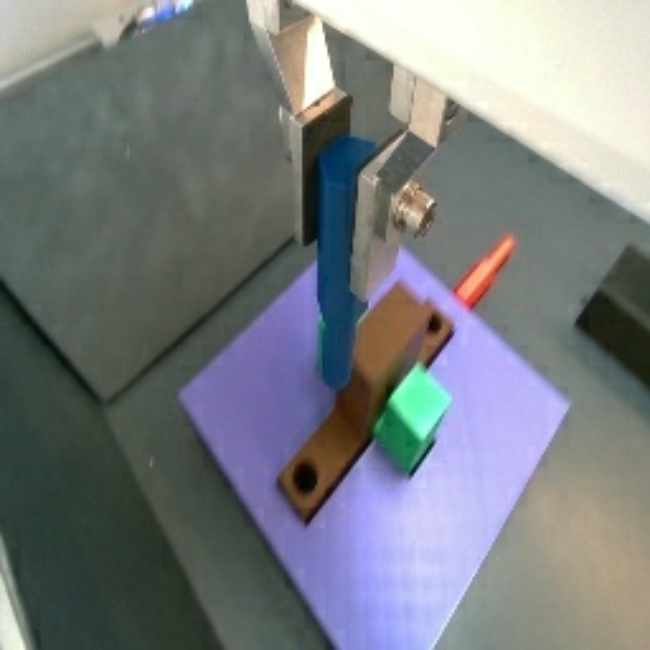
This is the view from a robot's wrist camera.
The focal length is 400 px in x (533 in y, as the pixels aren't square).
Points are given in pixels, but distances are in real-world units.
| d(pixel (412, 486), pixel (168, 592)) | 0.188 m |
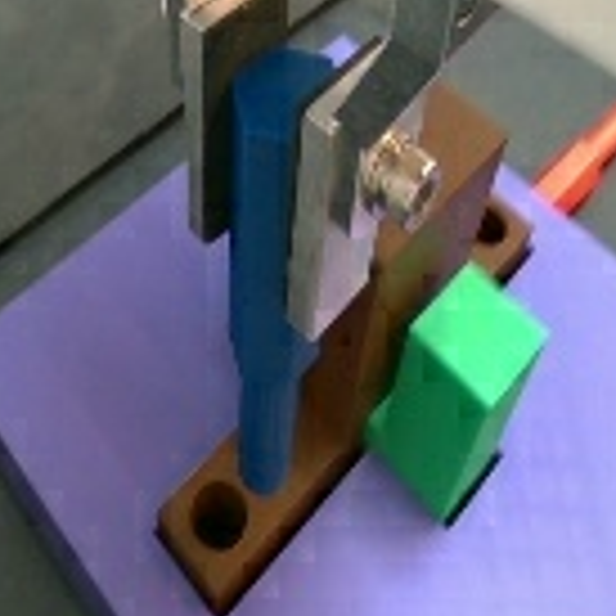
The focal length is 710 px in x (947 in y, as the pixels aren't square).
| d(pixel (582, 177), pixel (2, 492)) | 0.318 m |
